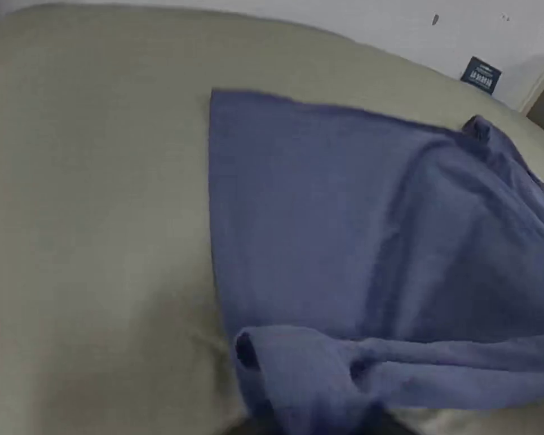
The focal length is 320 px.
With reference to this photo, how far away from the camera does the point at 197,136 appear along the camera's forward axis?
0.33 m

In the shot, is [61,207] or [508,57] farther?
[508,57]

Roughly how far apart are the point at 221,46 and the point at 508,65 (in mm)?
1172

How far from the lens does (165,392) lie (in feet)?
0.52

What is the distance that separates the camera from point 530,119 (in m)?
1.02

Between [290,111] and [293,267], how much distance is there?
0.23 meters

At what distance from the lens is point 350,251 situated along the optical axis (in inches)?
9.81

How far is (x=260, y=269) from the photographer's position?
0.764 feet

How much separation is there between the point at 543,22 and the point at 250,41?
1202mm

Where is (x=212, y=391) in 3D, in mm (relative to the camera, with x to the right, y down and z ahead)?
(-38, 98, 164)

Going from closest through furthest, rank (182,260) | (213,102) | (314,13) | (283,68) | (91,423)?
(91,423) < (182,260) < (213,102) < (283,68) < (314,13)

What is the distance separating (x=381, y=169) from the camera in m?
0.33

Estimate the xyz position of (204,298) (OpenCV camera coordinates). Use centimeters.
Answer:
(-4.6, 5.3, 20.6)

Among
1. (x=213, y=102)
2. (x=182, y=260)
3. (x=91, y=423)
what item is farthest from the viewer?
(x=213, y=102)

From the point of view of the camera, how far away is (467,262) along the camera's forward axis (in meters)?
0.24

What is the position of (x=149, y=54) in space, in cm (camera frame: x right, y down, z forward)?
(-21.6, -28.0, 48.8)

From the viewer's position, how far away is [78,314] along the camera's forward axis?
0.590 ft

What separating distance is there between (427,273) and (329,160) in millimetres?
155

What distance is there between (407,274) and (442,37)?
1.14 meters

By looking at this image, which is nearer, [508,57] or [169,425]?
[169,425]

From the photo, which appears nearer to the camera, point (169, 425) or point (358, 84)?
point (169, 425)

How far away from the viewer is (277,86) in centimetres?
46.8

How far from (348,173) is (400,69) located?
680mm
